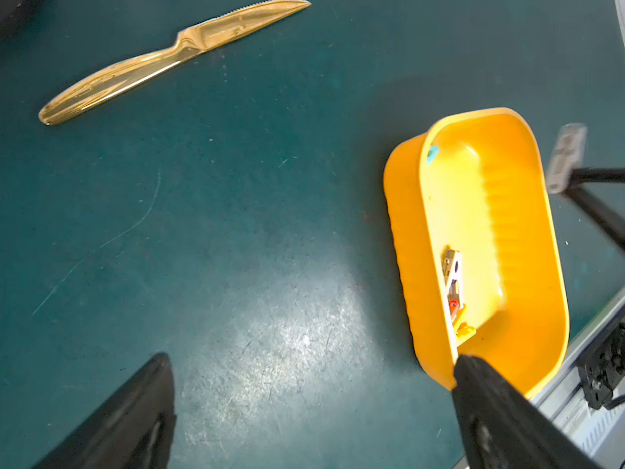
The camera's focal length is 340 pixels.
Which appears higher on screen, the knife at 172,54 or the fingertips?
the knife at 172,54
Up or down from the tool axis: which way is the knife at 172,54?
up
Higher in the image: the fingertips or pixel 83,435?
the fingertips
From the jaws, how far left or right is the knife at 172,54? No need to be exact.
left by 107mm
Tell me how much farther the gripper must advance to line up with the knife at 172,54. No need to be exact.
195mm
